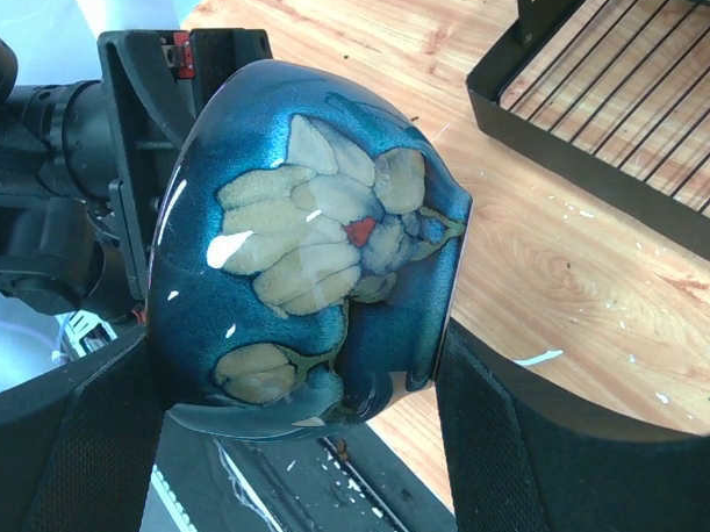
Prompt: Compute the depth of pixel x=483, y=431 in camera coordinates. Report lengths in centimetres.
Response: About 9.9 cm.

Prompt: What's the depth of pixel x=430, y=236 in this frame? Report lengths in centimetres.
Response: Looks like 12.9 cm.

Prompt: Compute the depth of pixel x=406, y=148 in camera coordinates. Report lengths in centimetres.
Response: The depth is 13.1 cm.

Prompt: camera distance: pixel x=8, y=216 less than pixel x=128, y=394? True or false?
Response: False.

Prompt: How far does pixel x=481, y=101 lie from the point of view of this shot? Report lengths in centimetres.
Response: Roughly 34.2 cm from the viewpoint.

